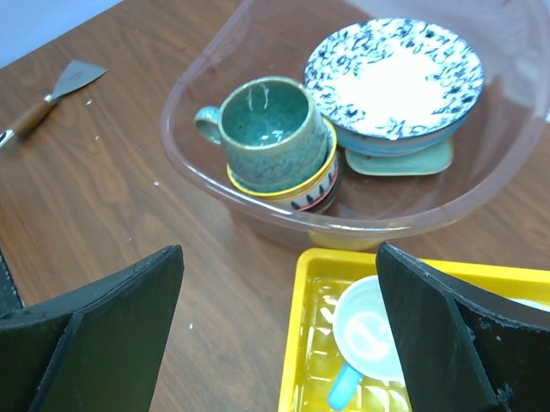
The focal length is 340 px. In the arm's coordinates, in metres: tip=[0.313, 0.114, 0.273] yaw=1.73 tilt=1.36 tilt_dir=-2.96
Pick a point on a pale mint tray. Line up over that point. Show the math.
Pale mint tray: at (404, 161)
Going straight down, the gripper lands at: (303, 326)
Error right in the picture ≈ 0.132 m
Error up in the picture ≈ 0.197 m
Picture right, in the arm's axes = (cos(yaw), sin(yaw)) = (cos(1.73), sin(1.73)) = (-0.159, 0.987)
Picture up, in the arm's axes = (-sin(yaw), cos(yaw)) = (-0.987, -0.159)
Move = error right × picture right + error up × picture up = 0.132 × (-0.159, 0.987) + 0.197 × (-0.987, -0.159) = (-0.215, 0.099) m
Goal = tip + move = (0.313, 0.114) + (-0.215, 0.099) = (0.098, 0.213) m
Distance to move = √((-0.215)² + 0.099²) = 0.237 m
Lined up before moving (within 0.02 m)? 0.237 ≥ 0.02, so no
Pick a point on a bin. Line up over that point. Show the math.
Bin: at (198, 180)
Going straight down, the gripper lands at: (303, 326)
Error right in the picture ≈ -0.083 m
Error up in the picture ≈ 0.108 m
Picture right, in the arm's axes = (cos(yaw), sin(yaw)) = (cos(1.73), sin(1.73)) = (-0.159, 0.987)
Picture up, in the arm's axes = (-sin(yaw), cos(yaw)) = (-0.987, -0.159)
Move = error right × picture right + error up × picture up = -0.083 × (-0.159, 0.987) + 0.108 × (-0.987, -0.159) = (-0.093, -0.099) m
Goal = tip + move = (0.313, 0.114) + (-0.093, -0.099) = (0.220, 0.015) m
Distance to move = √((-0.093)² + (-0.099)²) = 0.136 m
Lined up before moving (within 0.02 m)? 0.136 ≥ 0.02, so no
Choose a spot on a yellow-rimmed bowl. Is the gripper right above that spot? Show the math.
Yellow-rimmed bowl: at (305, 190)
Going straight down, the gripper lands at: (303, 326)
Error right in the picture ≈ 0.009 m
Error up in the picture ≈ 0.123 m
Picture right, in the arm's axes = (cos(yaw), sin(yaw)) = (cos(1.73), sin(1.73)) = (-0.159, 0.987)
Picture up, in the arm's axes = (-sin(yaw), cos(yaw)) = (-0.987, -0.159)
Move = error right × picture right + error up × picture up = 0.009 × (-0.159, 0.987) + 0.123 × (-0.987, -0.159) = (-0.123, -0.011) m
Goal = tip + move = (0.313, 0.114) + (-0.123, -0.011) = (0.190, 0.103) m
Distance to move = √((-0.123)² + (-0.011)²) = 0.123 m
Lined up (within 0.02 m)? 0.123 ≥ 0.02, so no
